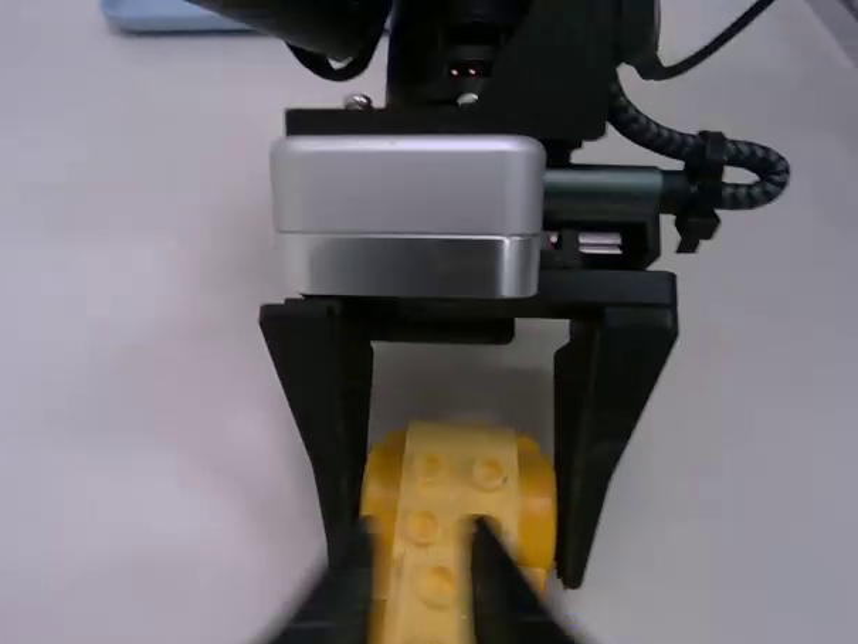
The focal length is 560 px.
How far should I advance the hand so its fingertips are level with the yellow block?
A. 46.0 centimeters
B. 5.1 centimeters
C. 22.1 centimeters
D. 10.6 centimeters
B. 5.1 centimeters
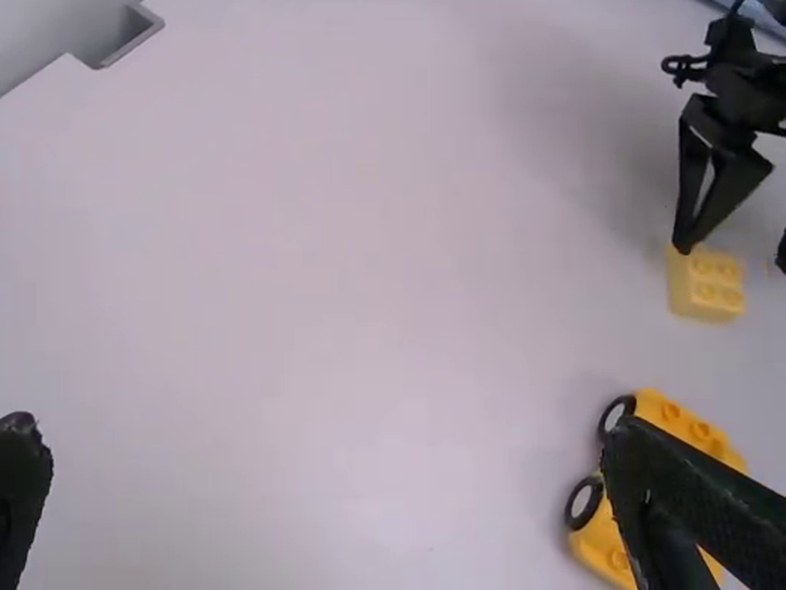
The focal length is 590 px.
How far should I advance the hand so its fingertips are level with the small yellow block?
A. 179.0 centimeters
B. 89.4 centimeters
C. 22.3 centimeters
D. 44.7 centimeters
C. 22.3 centimeters
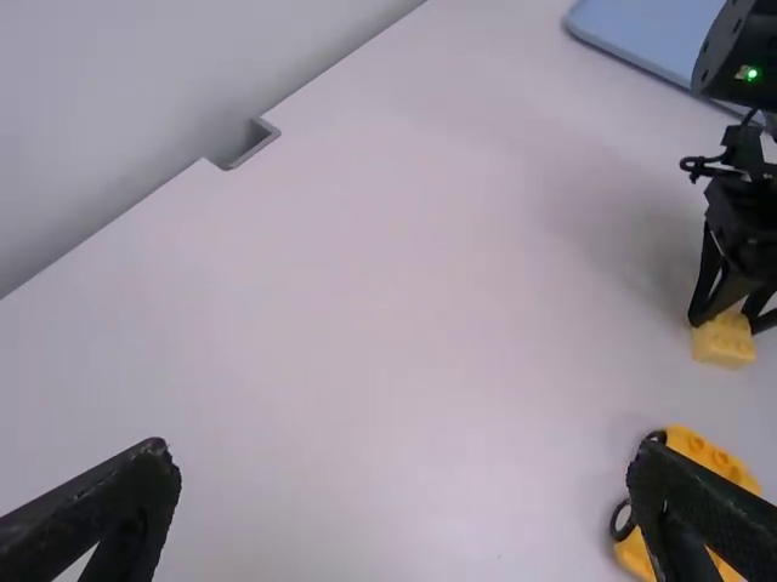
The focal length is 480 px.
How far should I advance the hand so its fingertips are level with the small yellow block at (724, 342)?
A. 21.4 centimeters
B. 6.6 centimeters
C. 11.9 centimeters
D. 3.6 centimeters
A. 21.4 centimeters
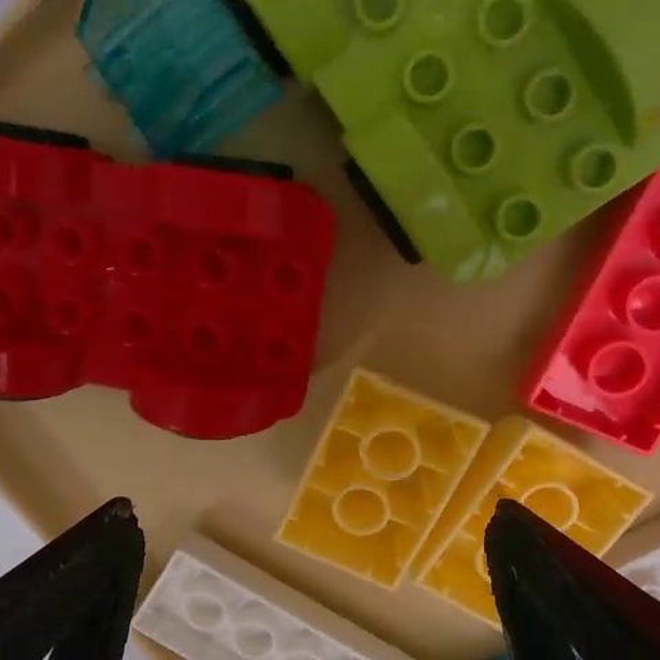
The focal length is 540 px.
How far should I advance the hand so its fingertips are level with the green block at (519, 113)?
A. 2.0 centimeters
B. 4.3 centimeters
B. 4.3 centimeters
